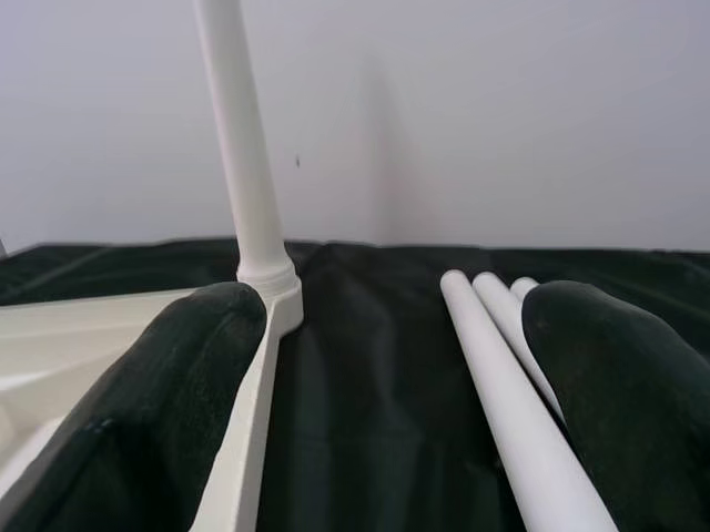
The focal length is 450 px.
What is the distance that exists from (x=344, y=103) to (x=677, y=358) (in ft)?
1.582

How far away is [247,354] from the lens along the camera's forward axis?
8.8 centimetres

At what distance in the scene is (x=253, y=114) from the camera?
1.076 ft

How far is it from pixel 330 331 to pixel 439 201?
0.755ft

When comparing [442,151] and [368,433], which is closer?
[368,433]

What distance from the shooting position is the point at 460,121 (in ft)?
1.577

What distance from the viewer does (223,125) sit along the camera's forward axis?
1.068 feet

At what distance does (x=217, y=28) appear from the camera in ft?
0.991

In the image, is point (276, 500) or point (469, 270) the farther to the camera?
point (469, 270)

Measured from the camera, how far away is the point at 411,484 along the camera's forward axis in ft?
0.714

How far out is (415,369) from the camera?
1.017 ft

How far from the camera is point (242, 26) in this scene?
313mm

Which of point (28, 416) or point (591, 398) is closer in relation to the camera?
point (591, 398)

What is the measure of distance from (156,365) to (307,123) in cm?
48.9

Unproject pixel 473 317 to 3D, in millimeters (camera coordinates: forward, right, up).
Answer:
(316, 82, -40)

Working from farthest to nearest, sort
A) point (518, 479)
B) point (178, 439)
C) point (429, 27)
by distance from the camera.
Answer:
point (429, 27), point (518, 479), point (178, 439)

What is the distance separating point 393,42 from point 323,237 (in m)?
0.231

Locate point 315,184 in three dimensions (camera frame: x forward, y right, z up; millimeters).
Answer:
(540, -49, 91)

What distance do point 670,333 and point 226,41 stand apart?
1.043 ft

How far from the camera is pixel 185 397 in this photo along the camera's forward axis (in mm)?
64

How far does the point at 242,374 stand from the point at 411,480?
16.8 centimetres

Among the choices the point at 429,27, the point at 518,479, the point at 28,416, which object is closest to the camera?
the point at 518,479

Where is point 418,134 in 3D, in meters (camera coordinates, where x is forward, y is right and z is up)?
(0.496, 0.069, 0.138)
